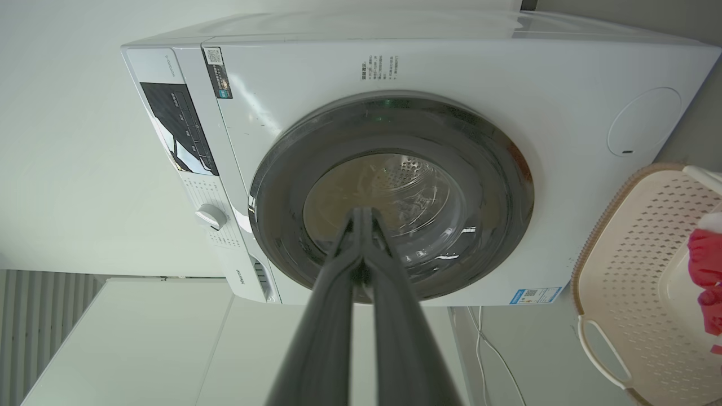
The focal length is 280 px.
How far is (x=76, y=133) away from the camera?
986 mm

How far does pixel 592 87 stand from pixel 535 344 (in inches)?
31.47

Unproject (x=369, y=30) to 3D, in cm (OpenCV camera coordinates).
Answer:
(1.6, -23.7, 38.3)

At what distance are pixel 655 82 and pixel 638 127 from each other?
6.9 centimetres

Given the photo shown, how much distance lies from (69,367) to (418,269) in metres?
1.493

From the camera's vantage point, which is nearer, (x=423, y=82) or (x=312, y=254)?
(x=423, y=82)

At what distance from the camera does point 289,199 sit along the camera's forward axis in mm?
479

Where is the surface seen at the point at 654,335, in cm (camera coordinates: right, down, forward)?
(48.0, 21.8, 42.0)

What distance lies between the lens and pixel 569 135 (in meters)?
0.421

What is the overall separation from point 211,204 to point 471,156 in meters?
0.476

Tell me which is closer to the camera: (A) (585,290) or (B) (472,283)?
(A) (585,290)

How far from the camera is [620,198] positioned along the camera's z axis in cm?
39.7

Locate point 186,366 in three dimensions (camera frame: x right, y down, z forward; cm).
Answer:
(-69.0, 66.8, 109.6)

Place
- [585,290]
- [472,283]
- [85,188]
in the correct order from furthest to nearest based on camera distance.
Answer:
[85,188] > [472,283] > [585,290]

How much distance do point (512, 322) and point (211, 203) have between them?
1.044m

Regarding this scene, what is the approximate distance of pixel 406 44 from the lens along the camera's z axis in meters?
0.344

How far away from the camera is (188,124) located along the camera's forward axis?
1.416 ft

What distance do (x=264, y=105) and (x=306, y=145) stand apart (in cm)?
8.5

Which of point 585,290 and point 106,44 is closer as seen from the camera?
point 585,290

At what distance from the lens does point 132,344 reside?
1.167m

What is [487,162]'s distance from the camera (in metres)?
0.414

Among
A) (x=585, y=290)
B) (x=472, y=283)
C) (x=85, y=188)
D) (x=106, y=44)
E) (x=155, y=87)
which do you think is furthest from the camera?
(x=85, y=188)

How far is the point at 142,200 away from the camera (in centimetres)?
118.9
